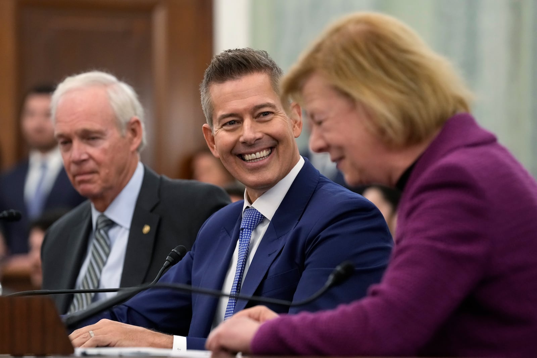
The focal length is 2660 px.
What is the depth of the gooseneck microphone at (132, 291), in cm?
409.9
